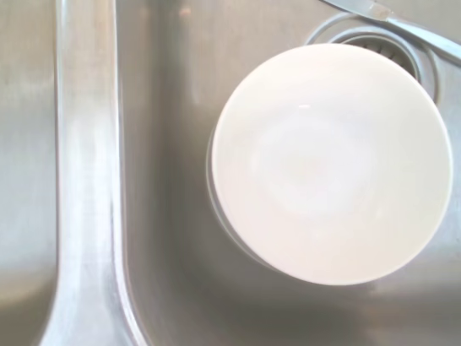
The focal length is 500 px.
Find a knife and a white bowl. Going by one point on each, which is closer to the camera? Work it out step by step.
Knife: pixel (360, 2), depth ≈ 42.2 cm
White bowl: pixel (330, 161), depth ≈ 33.6 cm
Compare the depths: 33.6 < 42.2
Closer: white bowl
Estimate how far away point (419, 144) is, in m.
0.323
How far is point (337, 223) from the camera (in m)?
0.330
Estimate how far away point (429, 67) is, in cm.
42.0
